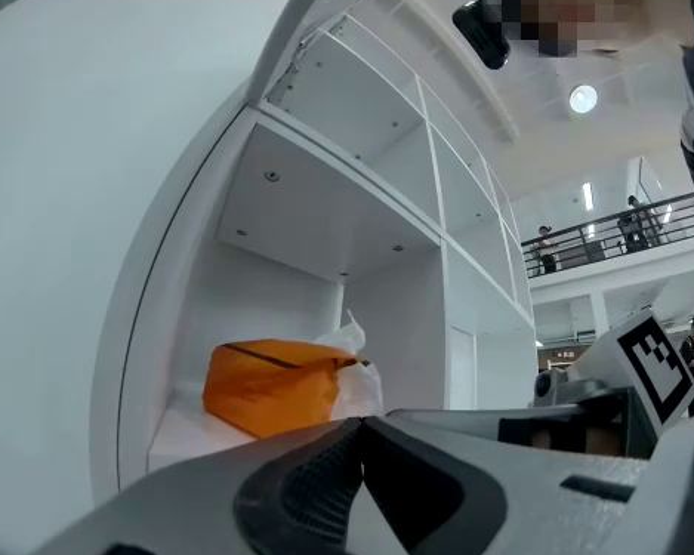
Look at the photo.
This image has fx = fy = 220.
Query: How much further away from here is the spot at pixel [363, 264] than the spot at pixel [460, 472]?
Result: 12.8 in
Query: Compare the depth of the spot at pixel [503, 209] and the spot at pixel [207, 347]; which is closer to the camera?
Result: The spot at pixel [207, 347]
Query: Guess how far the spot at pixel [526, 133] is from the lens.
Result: 125.8 in
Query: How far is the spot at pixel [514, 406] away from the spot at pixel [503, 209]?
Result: 33.9 in
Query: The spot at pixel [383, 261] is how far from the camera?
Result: 13.8 in
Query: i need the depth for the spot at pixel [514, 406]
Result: 24.4 in
